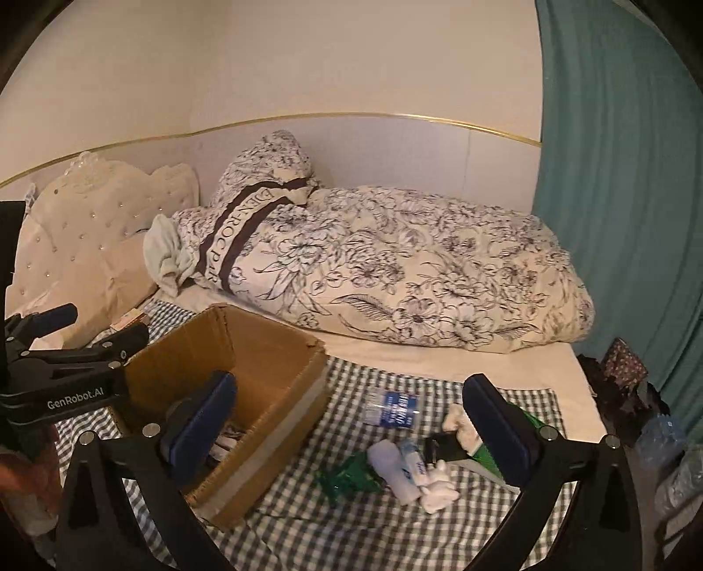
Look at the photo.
[request] The point at (338, 171) and the white tube seen at (389, 468): distance? Tell me briefly.
[reply] Around 1.250 m, point to point.
[request] Need to know the nearer one: the blue-and-white tube seen at (414, 460) or the point at (487, 150). Answer in a sentence.
[reply] The blue-and-white tube seen at (414, 460) is in front.
[request] Can you tell if the white tube seen at (389, 468) is closer to the camera than the point at (419, 87)? (yes/no)
[reply] yes
